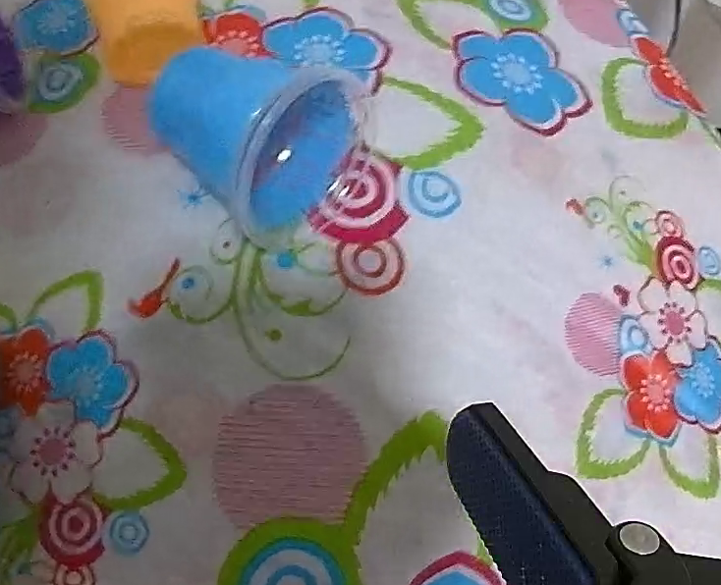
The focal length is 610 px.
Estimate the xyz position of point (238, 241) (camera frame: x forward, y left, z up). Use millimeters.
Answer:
(261, 54, 22)

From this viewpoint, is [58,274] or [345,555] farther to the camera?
[58,274]

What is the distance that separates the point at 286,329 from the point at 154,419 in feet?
0.210

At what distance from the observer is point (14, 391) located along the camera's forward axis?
0.220 m

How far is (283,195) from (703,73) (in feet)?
3.811

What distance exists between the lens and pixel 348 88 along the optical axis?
239 mm

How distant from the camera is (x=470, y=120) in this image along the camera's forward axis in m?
0.304

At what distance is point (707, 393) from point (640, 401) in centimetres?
4.0

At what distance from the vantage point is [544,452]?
0.753 feet

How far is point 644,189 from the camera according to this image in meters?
0.293

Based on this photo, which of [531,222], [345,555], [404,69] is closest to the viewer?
[345,555]

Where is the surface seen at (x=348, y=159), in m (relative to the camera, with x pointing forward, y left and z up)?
(0.281, 0.005, 0.062)

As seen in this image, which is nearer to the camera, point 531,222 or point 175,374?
point 175,374

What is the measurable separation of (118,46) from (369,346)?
19.1 centimetres

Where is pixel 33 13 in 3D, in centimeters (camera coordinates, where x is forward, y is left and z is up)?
(33.2, 21.2, 19.0)

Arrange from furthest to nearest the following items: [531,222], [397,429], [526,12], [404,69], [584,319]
[526,12]
[404,69]
[531,222]
[584,319]
[397,429]

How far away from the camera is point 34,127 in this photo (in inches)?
11.18

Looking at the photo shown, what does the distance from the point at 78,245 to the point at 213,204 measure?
66 millimetres

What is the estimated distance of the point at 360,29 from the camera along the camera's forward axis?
332 mm

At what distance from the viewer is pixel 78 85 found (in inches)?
11.81

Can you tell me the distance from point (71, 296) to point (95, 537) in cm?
10.6

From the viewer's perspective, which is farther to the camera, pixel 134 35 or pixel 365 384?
pixel 134 35

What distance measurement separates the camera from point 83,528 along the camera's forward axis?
0.199 metres
